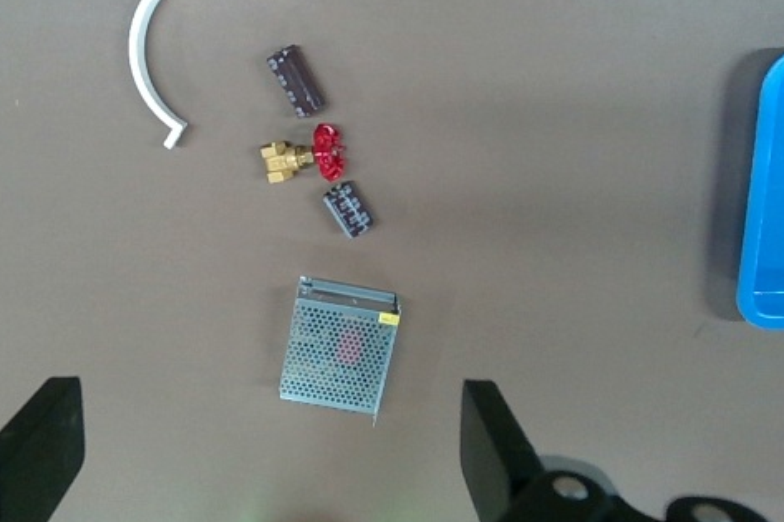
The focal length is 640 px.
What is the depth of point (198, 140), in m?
0.614
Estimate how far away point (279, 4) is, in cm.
58.2
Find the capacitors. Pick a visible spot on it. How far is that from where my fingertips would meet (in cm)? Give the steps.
Where the fingertips would meet: at (271, 415), depth ≈ 16.4 cm
Capacitors: at (292, 78), depth ≈ 57.3 cm
Forward = object depth − fingertip depth = 57.3 − 16.4 = 40.9 cm
Right of the fingertips ≈ -0.7 cm
Down from the fingertips ≈ -14.6 cm
Total distance = √(forward² + right² + down²) = √(40.9² + (-0.7)² + (-14.6)²) = 43.4 cm
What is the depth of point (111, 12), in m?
0.589
